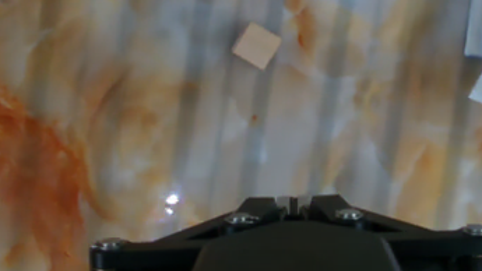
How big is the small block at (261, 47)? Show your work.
Real size ≈ 2.0 cm
Opposite edges: (241, 36), (272, 54)
Apparent size = √((272 − 241)² + (54 − 36)²) = 36 px
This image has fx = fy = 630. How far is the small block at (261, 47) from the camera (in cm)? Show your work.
Distance from the camera = focal length × real size ÷ apparent size = 630 × 2.0 ÷ 36 = 35.0 cm
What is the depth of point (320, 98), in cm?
36.7
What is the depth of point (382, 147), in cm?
37.3
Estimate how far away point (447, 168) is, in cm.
37.9
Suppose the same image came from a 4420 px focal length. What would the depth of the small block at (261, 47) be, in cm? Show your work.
Distance from the camera = focal length × real size ÷ apparent size = 4420 × 2.0 ÷ 36 = 245.6 cm
